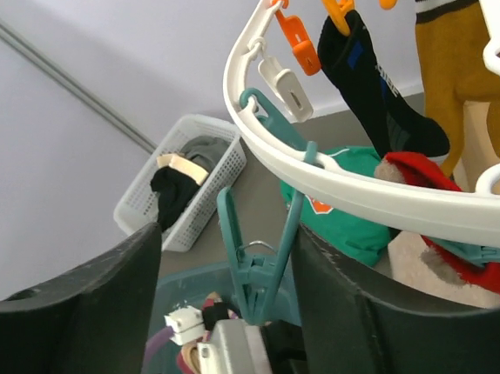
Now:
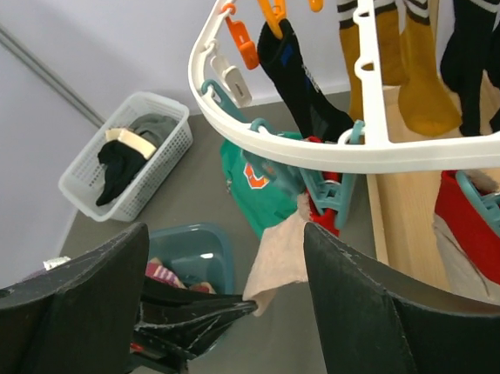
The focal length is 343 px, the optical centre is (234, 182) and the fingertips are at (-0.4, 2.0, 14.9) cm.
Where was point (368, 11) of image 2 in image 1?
out of view
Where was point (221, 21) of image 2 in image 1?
[270, 16]
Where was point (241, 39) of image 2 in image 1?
[297, 38]
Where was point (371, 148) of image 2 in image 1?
out of view
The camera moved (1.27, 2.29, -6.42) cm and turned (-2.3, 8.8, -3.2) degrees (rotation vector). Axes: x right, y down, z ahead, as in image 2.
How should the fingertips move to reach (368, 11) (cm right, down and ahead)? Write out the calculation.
Same point in image 1: out of view, so can't triangulate
Estimated depth ≈ 23.7 cm
Right of the camera ≈ 9.4 cm
Down from the camera ≈ -12.0 cm
From the fingertips = (right, down, depth) - fingertips = (9.4, -12.0, 23.7) - (-0.4, 2.0, 14.9) = (9.8, -14.0, 8.8) cm
If I closed now, would that point be between the fingertips? no
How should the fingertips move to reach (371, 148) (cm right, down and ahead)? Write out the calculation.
Same point in image 1: out of view, so can't triangulate
Estimated depth ≈ 16.3 cm
Right of the camera = (x - centre x) × depth / focal length = (371 - 234) × 16.3 / 343 = 6.5 cm
Down from the camera = (y - centre y) × depth / focal length = (148 - 182) × 16.3 / 343 = -1.6 cm
From the fingertips = (right, down, depth) - fingertips = (6.5, -1.6, 16.3) - (-0.4, 2.0, 14.9) = (6.9, -3.6, 1.4) cm
If I closed now, would that point be between the fingertips? no
